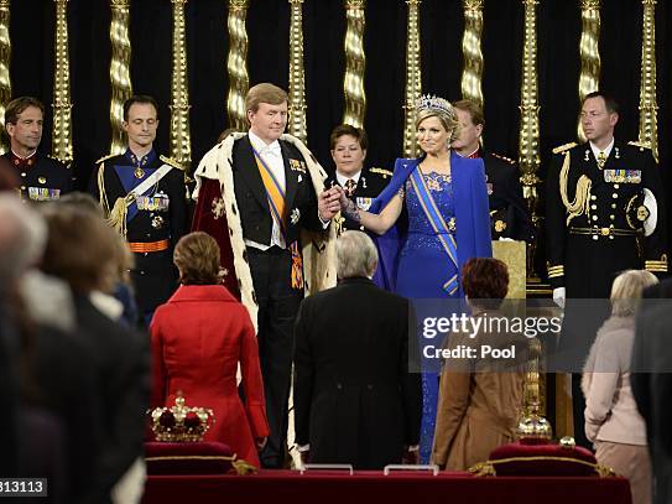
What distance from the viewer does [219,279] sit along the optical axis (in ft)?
44.9

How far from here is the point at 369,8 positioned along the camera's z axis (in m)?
22.9

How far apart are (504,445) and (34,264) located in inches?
217

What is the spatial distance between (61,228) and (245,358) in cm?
634

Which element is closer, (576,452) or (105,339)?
(105,339)

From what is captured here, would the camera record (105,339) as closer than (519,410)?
Yes

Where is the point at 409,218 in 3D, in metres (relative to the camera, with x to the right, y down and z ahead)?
(0.36, -0.16, 16.64)

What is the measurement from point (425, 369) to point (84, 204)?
7.28 metres

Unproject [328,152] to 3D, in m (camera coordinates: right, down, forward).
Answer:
(-0.05, -0.65, 22.49)

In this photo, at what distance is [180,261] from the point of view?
13412 millimetres

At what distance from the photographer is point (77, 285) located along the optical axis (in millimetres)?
7267

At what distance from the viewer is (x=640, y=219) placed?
19.8 m

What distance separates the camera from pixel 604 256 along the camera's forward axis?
1980 cm

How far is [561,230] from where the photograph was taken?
1991 cm

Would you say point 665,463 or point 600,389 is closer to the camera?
point 665,463

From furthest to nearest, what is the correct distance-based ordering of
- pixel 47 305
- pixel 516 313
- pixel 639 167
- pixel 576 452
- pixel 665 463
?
pixel 639 167 > pixel 516 313 > pixel 576 452 > pixel 665 463 > pixel 47 305

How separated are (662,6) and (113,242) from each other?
15304 millimetres

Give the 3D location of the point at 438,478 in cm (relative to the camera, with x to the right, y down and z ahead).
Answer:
(34, 76, 1143)

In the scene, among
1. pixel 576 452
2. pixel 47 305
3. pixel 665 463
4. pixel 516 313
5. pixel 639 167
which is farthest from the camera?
pixel 639 167

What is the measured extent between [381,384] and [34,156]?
24.1ft

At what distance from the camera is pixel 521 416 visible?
42.8ft

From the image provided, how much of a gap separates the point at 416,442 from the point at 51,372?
6965 mm

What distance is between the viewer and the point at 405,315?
503 inches
